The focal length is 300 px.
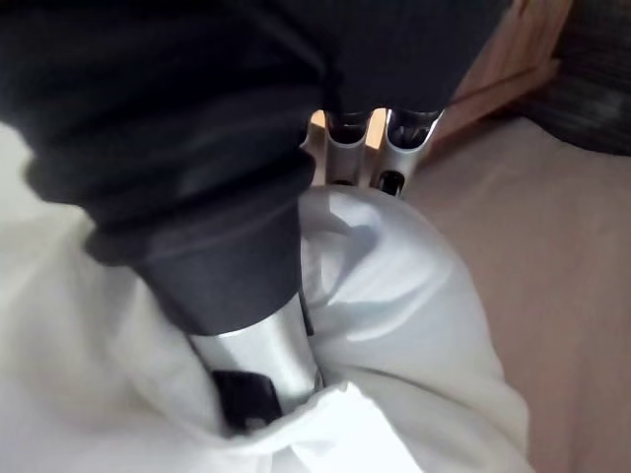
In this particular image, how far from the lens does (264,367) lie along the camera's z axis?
0.079m

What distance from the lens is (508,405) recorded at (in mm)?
94

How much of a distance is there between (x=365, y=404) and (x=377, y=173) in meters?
0.086

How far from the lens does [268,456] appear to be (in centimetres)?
9.1

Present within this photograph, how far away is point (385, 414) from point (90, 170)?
91 mm

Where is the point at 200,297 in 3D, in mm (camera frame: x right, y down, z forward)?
(-24, 11, 68)

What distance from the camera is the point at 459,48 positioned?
6.6 centimetres

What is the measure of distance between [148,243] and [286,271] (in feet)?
0.105

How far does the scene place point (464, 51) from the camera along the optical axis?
0.068 metres

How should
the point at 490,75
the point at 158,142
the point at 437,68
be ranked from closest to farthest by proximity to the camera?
the point at 158,142 → the point at 437,68 → the point at 490,75

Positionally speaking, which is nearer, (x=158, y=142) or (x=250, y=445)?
(x=158, y=142)

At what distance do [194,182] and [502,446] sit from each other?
112 mm

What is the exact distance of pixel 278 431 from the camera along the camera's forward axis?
77 mm

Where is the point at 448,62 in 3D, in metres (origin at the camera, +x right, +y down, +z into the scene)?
(0.033, -0.044, 0.069)

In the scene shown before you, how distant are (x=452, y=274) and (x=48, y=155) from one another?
0.102 meters

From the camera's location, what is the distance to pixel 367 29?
5.7cm

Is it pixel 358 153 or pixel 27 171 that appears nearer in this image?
pixel 27 171

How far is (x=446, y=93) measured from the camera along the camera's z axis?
81mm

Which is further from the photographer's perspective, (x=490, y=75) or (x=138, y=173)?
(x=490, y=75)

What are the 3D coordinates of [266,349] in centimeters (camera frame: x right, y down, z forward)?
(-1.0, 2.6, 7.7)

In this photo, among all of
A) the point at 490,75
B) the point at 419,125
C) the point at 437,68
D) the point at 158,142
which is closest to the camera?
the point at 158,142

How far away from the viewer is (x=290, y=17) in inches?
1.96
